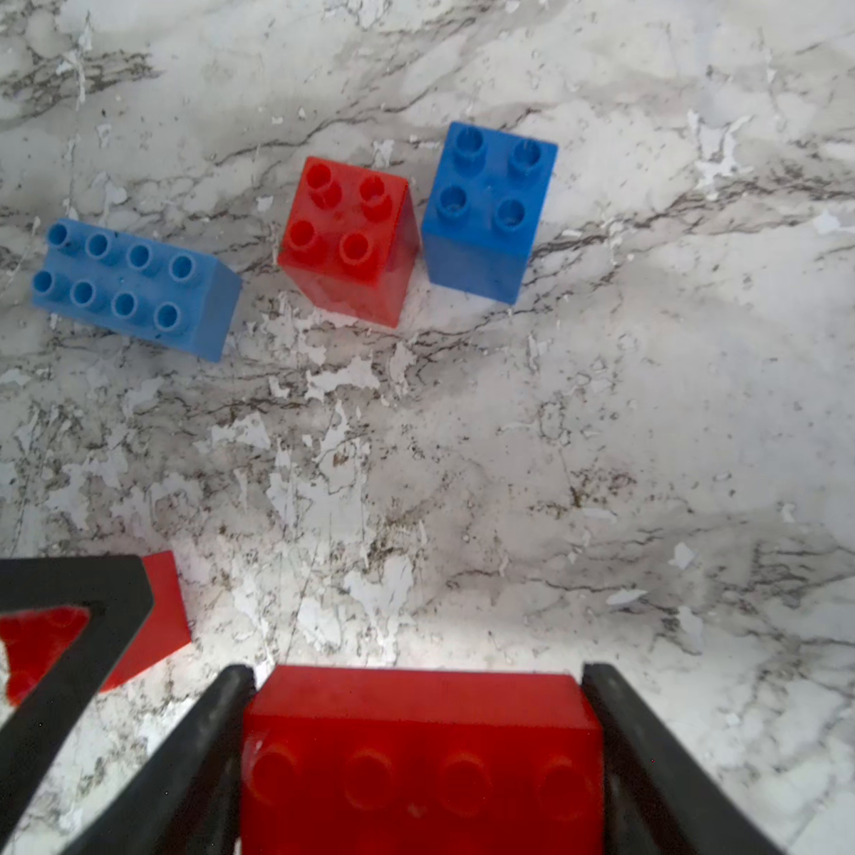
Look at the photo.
Identify whether the light blue oblong brick seen at x=133, y=290 is left or right of the gripper in the image. Answer in a sentence. Answer: With respect to the fingers, the light blue oblong brick seen at x=133, y=290 is located on the left.
Identify whether the dark blue square brick seen at x=489, y=208 is left or right of the gripper in the image. Answer in a sentence. Answer: With respect to the fingers, the dark blue square brick seen at x=489, y=208 is located on the right.
Identify whether the red square brick seen at x=347, y=236 is left or right of the gripper in the image. Answer in a sentence. Answer: With respect to the fingers, the red square brick seen at x=347, y=236 is located on the left.
How far forward along the tool axis does the dark blue square brick seen at x=489, y=208 sit relative to the gripper's fingertips? Answer in a sentence. Answer: Moving straight along its axis, the tool tip reaches the level of the dark blue square brick seen at x=489, y=208 after 3.3 inches.
How far into the scene is the red square brick seen at x=347, y=236, counting from the camera? Answer in a sentence. Answer: In this image, the depth of the red square brick seen at x=347, y=236 is roughly 5.3 inches.
I need the distance from the fingertips to the red oblong brick seen at x=422, y=746. Answer in a sentence. Answer: The Euclidean distance from the gripper fingertips to the red oblong brick seen at x=422, y=746 is 1.2 inches.
Is the light blue oblong brick seen at x=133, y=290 beyond where the jaws end up after a 6 inches advance along their pointing direction? Answer: no
